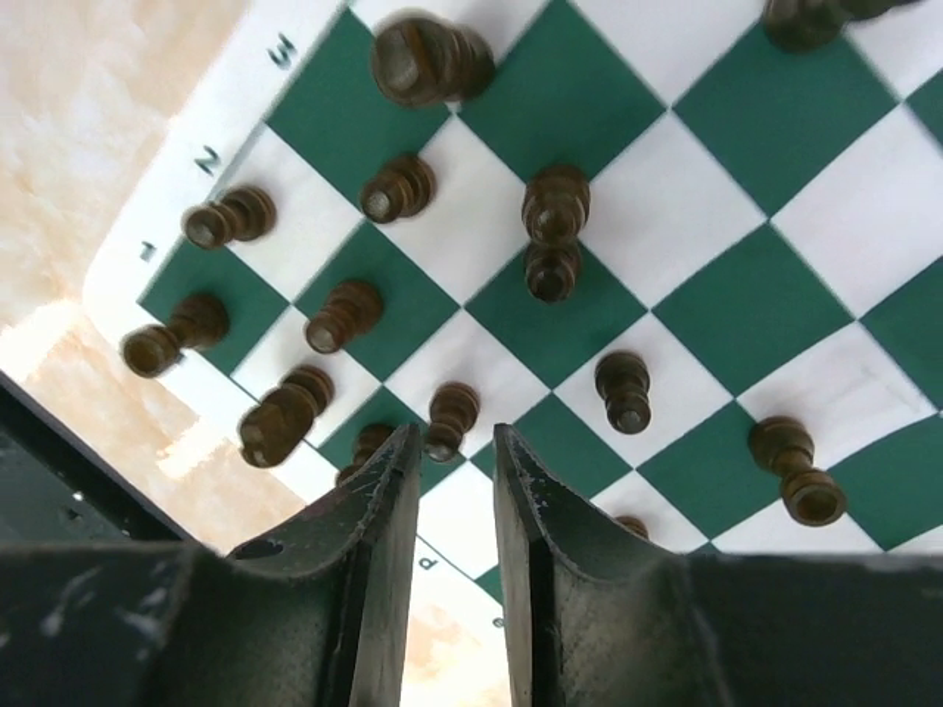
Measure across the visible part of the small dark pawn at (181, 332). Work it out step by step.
Physical size ≈ 3.3 cm
Endpoints: (129, 367), (223, 306)
Size in pixels = √((223 - 129)² + (367 - 306)²) = 112 px
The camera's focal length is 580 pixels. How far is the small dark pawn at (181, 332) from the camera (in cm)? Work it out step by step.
Distance from the camera = focal length · physical size / size in pixels = 580 · 3.3 / 112 = 17.1 cm
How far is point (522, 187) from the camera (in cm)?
15.2
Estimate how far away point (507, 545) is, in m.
0.11
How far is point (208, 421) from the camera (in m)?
0.20
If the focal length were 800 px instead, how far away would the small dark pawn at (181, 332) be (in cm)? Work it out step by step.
Distance from the camera = focal length · physical size / size in pixels = 800 · 3.3 / 112 = 23.6 cm
